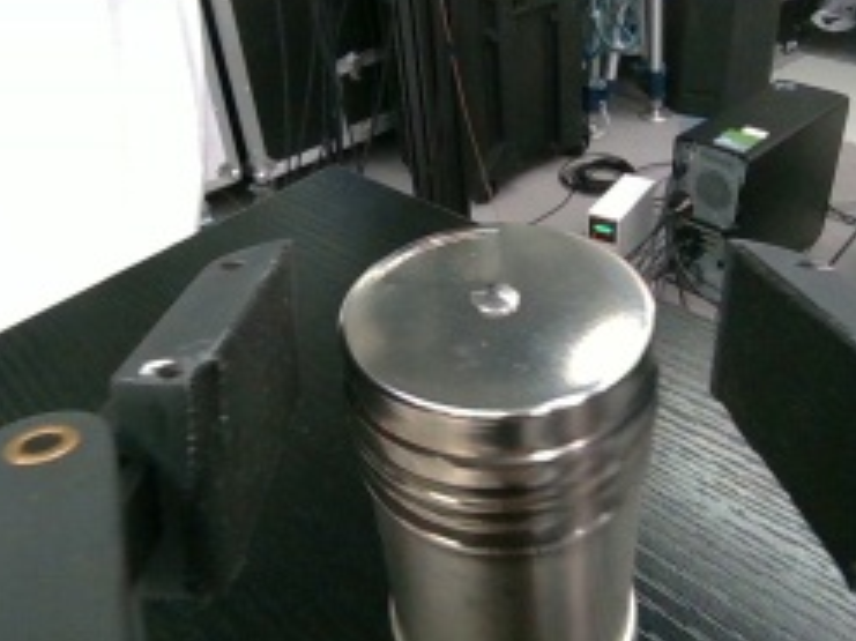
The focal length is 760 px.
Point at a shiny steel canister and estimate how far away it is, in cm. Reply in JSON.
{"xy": [497, 317], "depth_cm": 9.8}
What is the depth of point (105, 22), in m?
1.56
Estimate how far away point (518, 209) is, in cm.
196.9
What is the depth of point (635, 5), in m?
2.11
